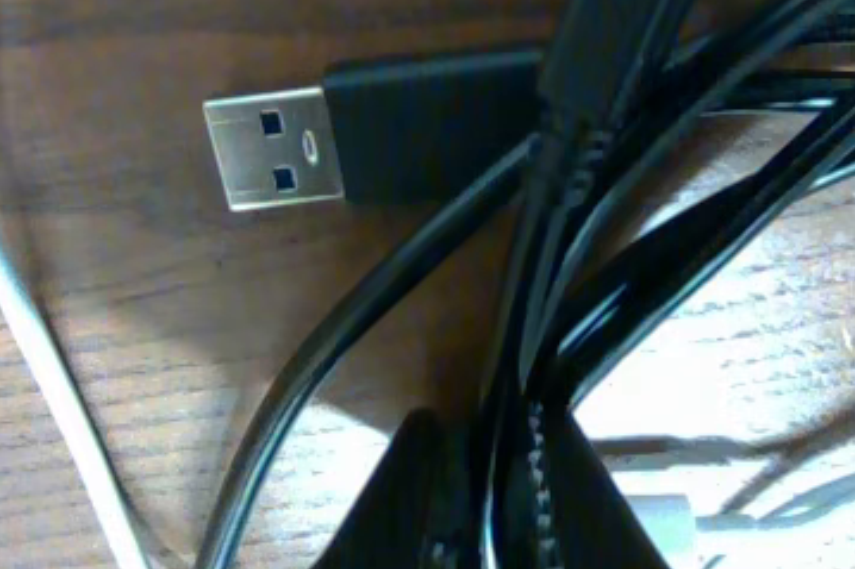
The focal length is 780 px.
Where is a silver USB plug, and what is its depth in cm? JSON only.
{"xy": [267, 129], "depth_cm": 8.2}
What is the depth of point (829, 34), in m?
0.078
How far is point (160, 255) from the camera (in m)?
0.087
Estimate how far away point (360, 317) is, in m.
0.086
